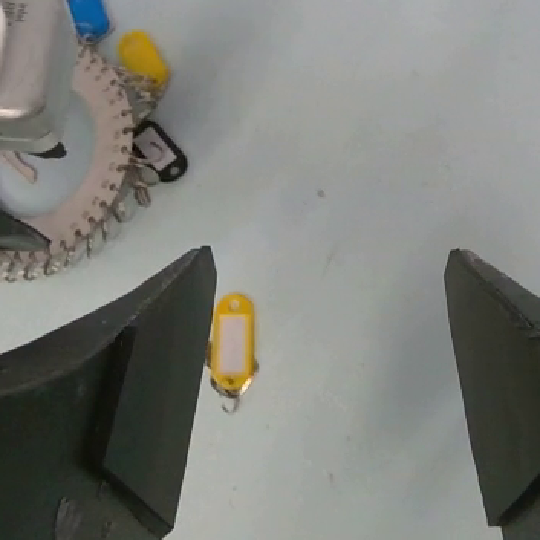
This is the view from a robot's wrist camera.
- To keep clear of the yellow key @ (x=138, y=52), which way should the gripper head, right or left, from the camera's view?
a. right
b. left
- a
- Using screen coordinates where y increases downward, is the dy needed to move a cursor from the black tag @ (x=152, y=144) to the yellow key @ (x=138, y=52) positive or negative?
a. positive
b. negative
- b
